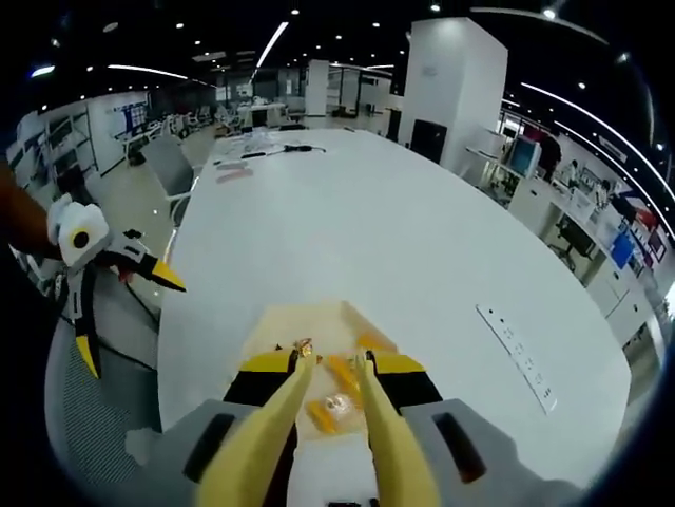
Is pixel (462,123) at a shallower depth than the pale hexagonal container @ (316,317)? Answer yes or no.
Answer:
no
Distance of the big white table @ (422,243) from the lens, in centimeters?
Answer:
The big white table @ (422,243) sits about 51.7 cm away.
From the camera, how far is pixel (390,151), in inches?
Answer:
That's 46.0 in.
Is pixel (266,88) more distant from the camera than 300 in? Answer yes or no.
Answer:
no
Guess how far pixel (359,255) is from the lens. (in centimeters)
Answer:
46.8 cm, roughly.
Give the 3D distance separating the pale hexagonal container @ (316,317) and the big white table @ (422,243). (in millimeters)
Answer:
Around 328 mm, point to point.
